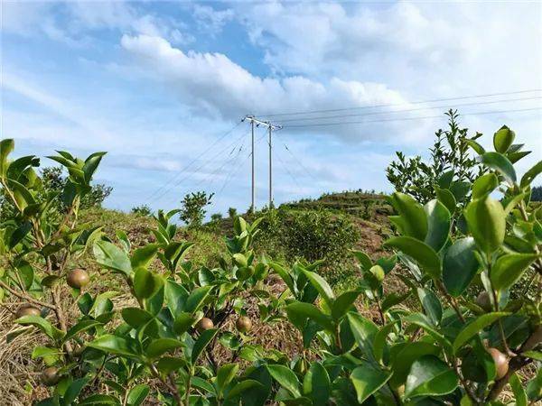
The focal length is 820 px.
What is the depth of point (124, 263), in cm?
97.0
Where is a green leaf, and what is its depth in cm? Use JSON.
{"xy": [486, 223], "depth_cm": 79.1}
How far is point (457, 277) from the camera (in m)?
0.85
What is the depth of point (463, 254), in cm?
85.4
